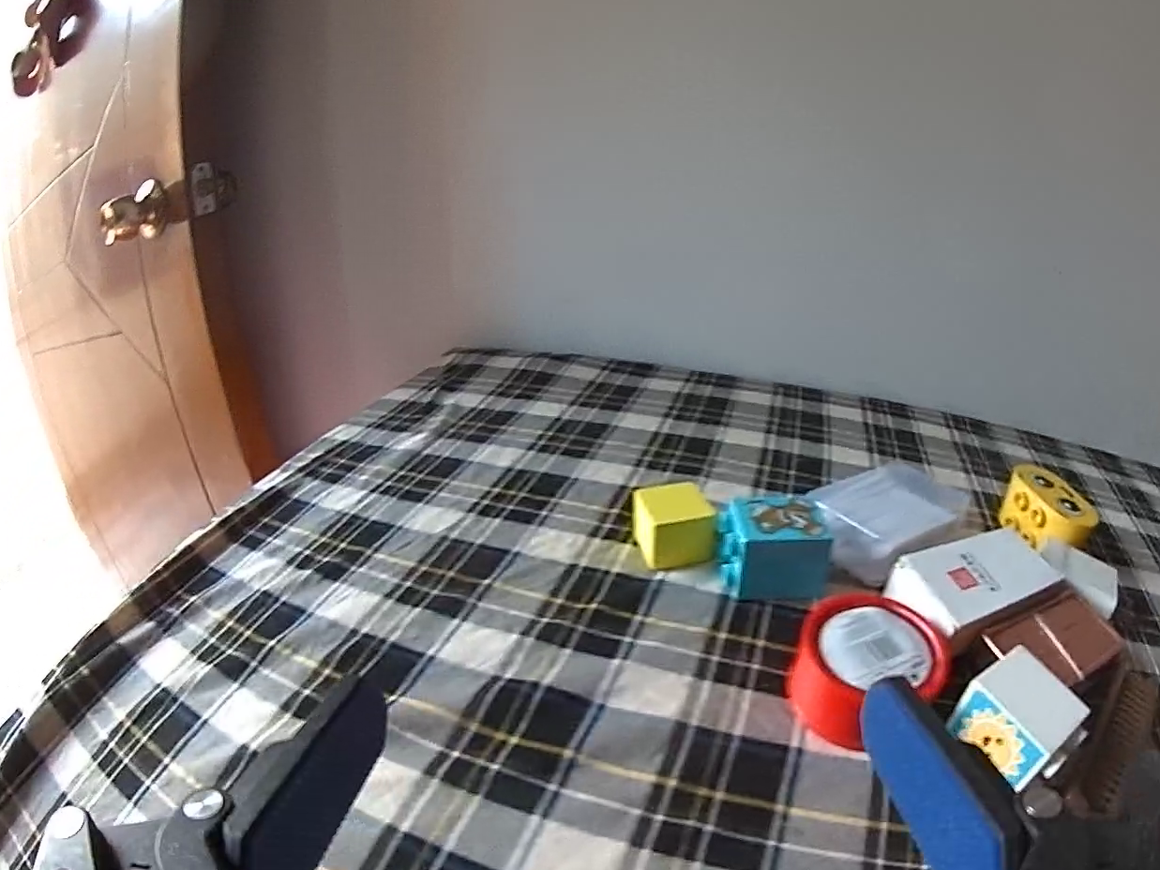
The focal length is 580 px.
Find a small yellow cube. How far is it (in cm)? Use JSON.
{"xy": [672, 517], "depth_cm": 24.2}
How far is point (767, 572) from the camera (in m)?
0.23
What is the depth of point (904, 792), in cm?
8.4
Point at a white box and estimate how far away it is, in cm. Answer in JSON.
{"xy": [964, 586], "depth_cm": 19.6}
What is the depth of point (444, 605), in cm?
23.0
